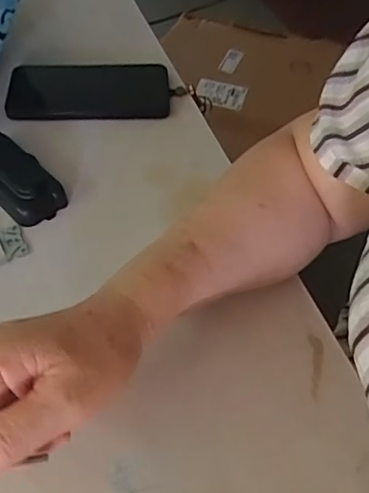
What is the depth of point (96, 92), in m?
0.554
